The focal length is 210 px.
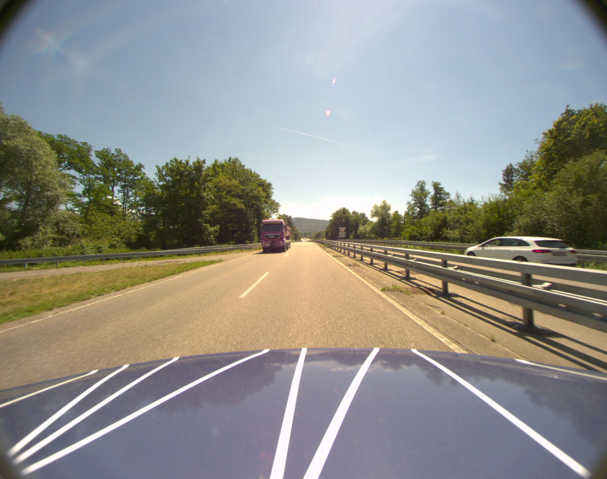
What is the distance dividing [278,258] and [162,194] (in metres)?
16.5

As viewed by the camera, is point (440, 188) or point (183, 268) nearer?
point (183, 268)

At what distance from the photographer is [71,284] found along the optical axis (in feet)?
25.2

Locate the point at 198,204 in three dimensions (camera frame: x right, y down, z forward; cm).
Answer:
(-1170, -412, 2361)

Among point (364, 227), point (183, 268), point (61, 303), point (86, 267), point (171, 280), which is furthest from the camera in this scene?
point (364, 227)

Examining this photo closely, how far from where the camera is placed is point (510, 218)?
20.5 meters

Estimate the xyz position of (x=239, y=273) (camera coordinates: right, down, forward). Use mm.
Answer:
(-3137, 1515, 10196)

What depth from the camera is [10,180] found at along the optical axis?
67.4ft

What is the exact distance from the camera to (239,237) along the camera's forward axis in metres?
30.7

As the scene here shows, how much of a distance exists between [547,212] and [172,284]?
24.2 metres

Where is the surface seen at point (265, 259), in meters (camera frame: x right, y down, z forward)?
(-3.09, 1.35, 16.69)

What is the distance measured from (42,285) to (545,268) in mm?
18875

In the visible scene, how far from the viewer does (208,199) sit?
2436 cm

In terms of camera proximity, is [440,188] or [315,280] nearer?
[315,280]

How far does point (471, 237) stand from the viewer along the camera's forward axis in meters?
21.4

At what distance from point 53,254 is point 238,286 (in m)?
19.2

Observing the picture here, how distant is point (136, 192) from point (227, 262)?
143 ft

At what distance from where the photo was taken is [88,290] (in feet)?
22.9

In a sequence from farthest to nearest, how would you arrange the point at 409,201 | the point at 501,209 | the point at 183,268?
the point at 409,201, the point at 501,209, the point at 183,268

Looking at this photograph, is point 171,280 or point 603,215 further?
point 603,215

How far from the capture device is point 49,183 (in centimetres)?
2415

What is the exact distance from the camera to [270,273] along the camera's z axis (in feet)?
33.0

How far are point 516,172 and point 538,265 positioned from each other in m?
31.9
